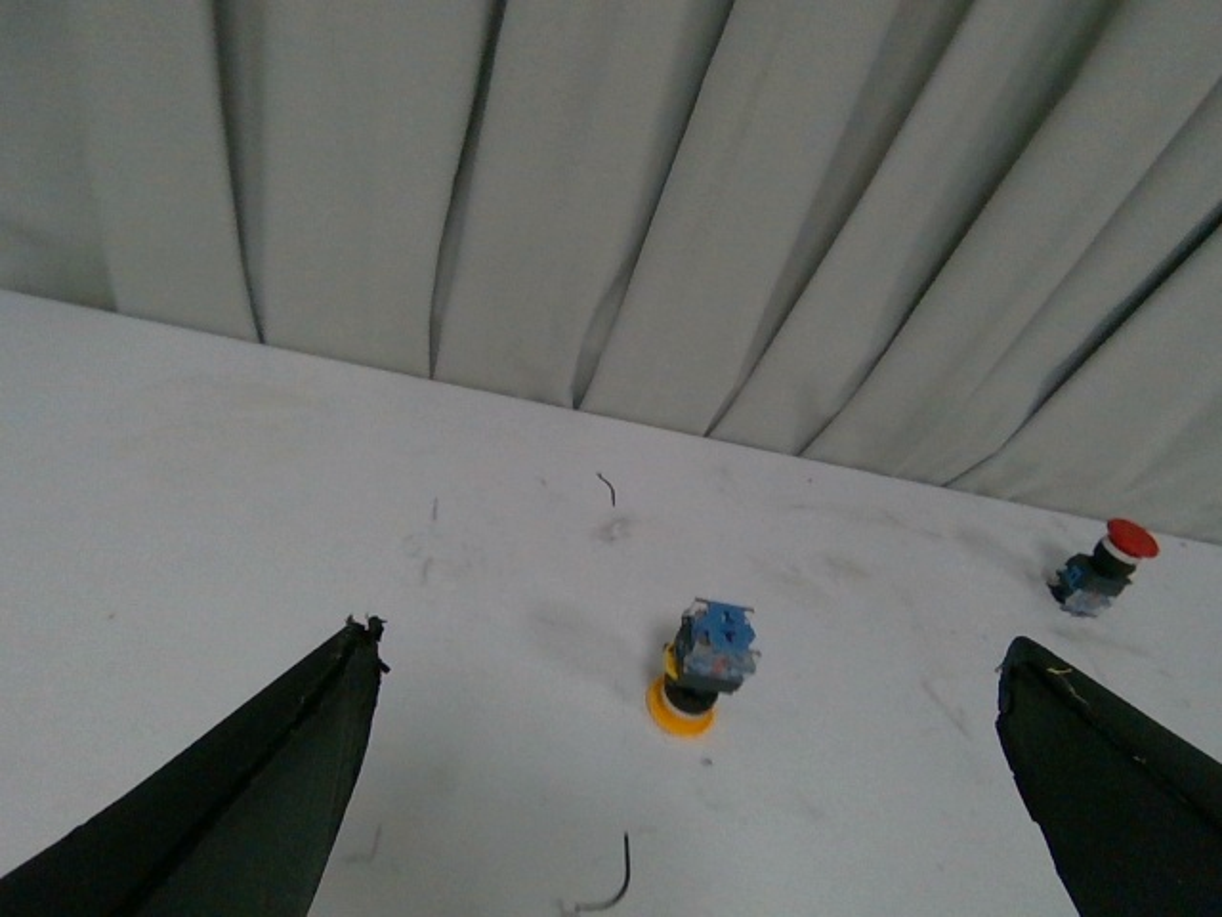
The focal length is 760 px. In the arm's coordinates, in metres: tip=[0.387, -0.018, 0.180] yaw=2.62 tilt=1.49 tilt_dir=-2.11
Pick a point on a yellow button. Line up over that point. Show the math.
Yellow button: pixel (703, 667)
Spot straight below the gripper: below the picture
Offset right in the picture: about 0.093 m
Offset up in the picture: about 0.177 m
Picture right, in the arm's axes = (cos(yaw), sin(yaw)) = (cos(2.62), sin(2.62)) = (-0.867, 0.498)
Picture up, in the arm's axes = (-sin(yaw), cos(yaw)) = (-0.498, -0.867)
Move = offset right * picture right + offset up * picture up = 0.093 * (-0.867, 0.498) + 0.177 * (-0.498, -0.867) = (-0.169, -0.107) m
Target = tip + move = (0.387, -0.018) + (-0.169, -0.107) = (0.218, -0.125) m
Length of the move = sqrt((-0.169)^2 + (-0.107)^2) = 0.200 m
Lined up already (within 0.02 m)? 0.200 >= 0.02, so no
